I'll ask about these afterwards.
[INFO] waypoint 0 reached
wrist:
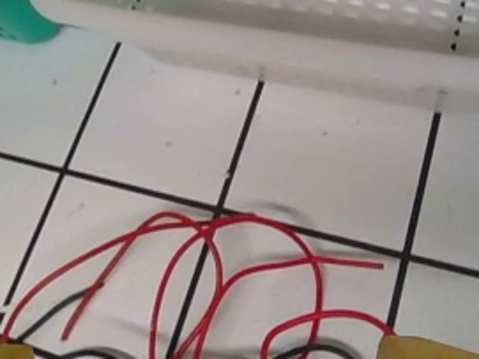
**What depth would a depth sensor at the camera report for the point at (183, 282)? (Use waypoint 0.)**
Around 372 mm.

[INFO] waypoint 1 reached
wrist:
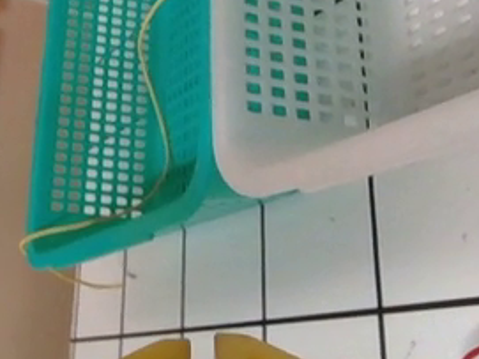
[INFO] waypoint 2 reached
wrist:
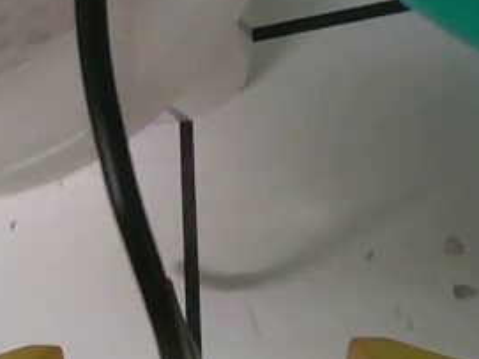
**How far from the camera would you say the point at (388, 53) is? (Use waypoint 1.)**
Around 404 mm.

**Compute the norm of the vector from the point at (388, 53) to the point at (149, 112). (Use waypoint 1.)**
Around 277 mm.

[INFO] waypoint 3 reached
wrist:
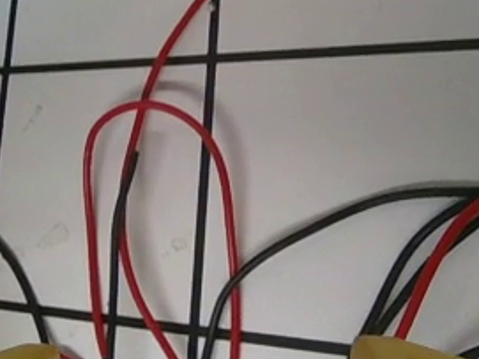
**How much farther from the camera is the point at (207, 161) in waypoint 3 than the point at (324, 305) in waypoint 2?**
95 mm.

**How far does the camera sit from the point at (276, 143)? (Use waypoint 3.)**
Around 250 mm.

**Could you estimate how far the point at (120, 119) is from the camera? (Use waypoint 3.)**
Around 275 mm.

